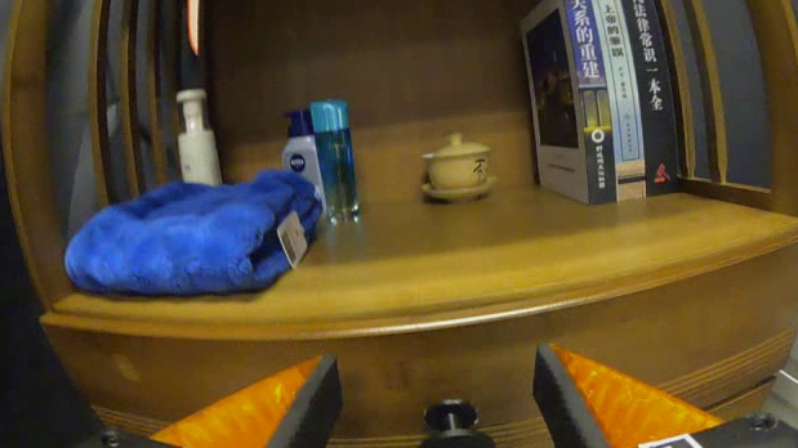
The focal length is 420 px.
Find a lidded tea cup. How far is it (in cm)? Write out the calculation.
Position in the image: (459, 168)
Edge pixels: (424, 168), (490, 168)
Apparent size = 490 - 424 = 66 px
True size: about 7.6 cm
Distance from the camera = focal length * true size / apparent size = 420 * 7.6 / 66 = 48.4 cm
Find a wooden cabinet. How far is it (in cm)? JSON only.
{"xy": [422, 316], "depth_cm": 20.6}
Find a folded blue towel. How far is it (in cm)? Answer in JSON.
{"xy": [187, 238], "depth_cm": 22.7}
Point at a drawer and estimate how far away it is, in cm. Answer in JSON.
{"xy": [447, 386], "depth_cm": 20.4}
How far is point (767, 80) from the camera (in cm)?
23.1
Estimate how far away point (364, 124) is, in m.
0.56
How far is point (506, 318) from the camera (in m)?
0.20
